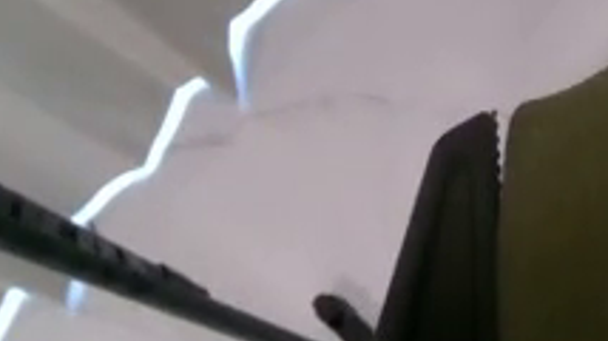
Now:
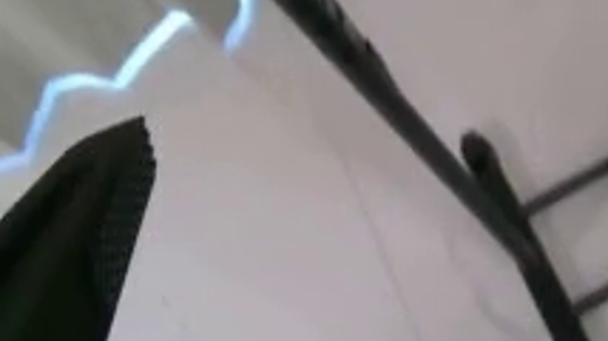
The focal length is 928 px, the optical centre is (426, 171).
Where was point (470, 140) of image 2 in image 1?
[322, 302]
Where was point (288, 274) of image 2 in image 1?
out of view
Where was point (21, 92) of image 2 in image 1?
out of view
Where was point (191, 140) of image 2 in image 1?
out of view
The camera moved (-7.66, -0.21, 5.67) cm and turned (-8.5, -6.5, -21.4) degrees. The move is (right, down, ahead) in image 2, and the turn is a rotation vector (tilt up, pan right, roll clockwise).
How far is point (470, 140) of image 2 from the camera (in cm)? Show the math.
Match in image 1: (322, 302)
Lens distortion: small
With the camera's turn undone = (322, 302) rotated by (8.5, 6.5, 21.4) degrees = (411, 139)
Shift in x = 411 − 470 = -59 px
Pixels from centre = 411 − 426 = -15 px
Depth = (focal length × move right − pixels from centre × move ahead) ÷ shift = (928 × (-7.66) − (-15) × 5.67) ÷ (-59) = (-7108.48 − (-85.05)) ÷ (-59) = -7023.43 ÷ (-59) = 119.0 cm
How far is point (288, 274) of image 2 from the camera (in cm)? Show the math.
Match in image 1: out of view, so can't triangulate
Estimated depth ≈ 122.9 cm
